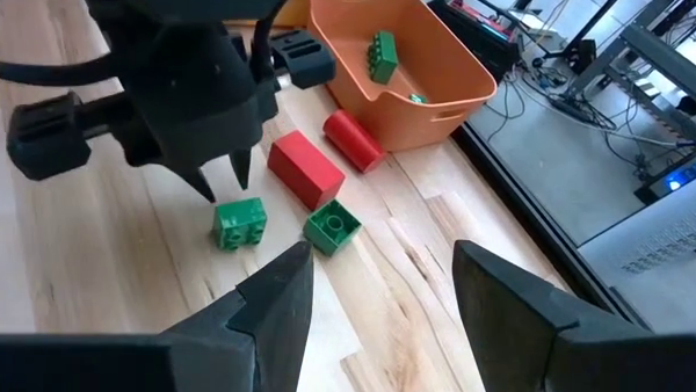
Q: The point at (625, 73) is how far from the camera? Give it in centimetres.
A: 264.4 centimeters
Q: From the camera, how far is the point at (664, 20)? Give it in centimetres.
A: 238.0 centimeters
Q: The point at (304, 340) or the point at (298, 210): which one is farther away from the camera?
A: the point at (298, 210)
Q: Tell me how far into the scene the point at (442, 123) sits, measured from the camera. Give it in centimetres.
A: 36.6 centimeters
